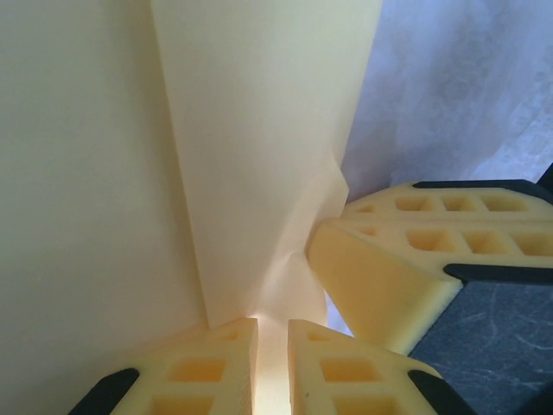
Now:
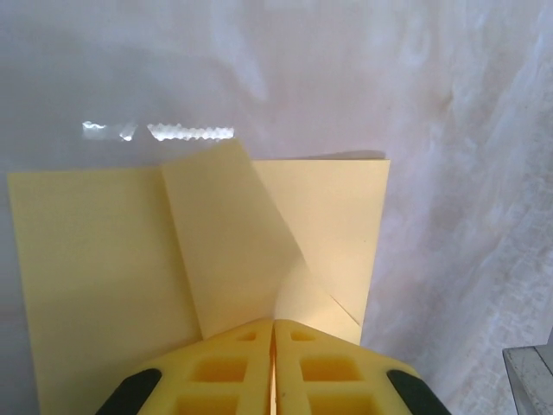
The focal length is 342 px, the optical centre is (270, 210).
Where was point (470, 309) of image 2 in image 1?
hidden
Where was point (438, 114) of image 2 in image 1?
out of view
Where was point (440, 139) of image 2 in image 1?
out of view
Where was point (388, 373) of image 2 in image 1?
on the gripper
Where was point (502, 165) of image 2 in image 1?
[519, 44]
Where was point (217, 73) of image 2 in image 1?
out of view
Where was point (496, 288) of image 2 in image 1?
hidden
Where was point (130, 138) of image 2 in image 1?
out of view
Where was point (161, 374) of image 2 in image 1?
on the gripper
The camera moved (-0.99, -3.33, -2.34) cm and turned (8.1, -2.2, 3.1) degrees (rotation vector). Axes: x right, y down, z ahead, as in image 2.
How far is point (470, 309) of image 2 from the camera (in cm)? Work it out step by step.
Same point in image 1: hidden, so can't triangulate
Depth ≈ 19.9 cm
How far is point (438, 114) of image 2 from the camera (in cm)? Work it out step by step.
Same point in image 1: out of view, so can't triangulate
Depth ≈ 12.0 cm
